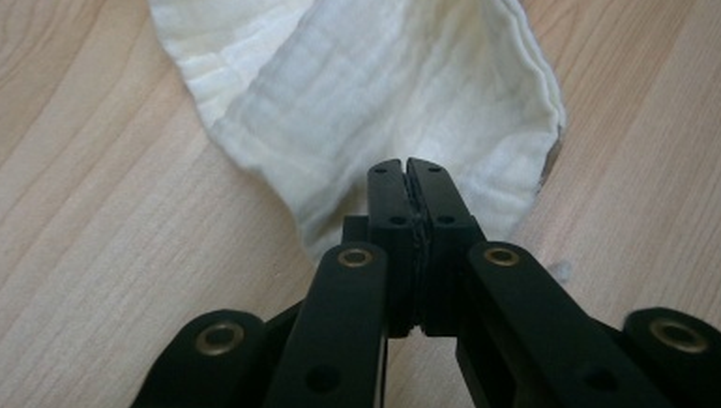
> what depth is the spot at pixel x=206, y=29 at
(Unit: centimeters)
Roughly 13 cm
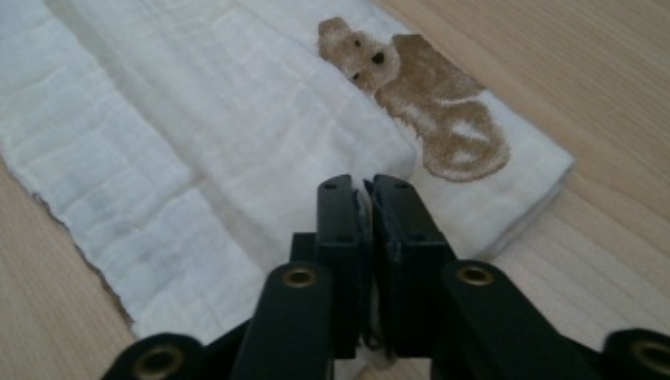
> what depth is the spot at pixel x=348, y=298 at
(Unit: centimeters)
Roughly 7 cm
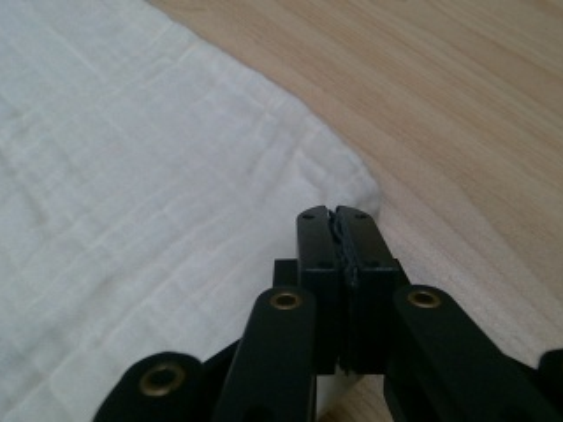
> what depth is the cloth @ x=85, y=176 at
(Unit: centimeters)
Roughly 13 cm
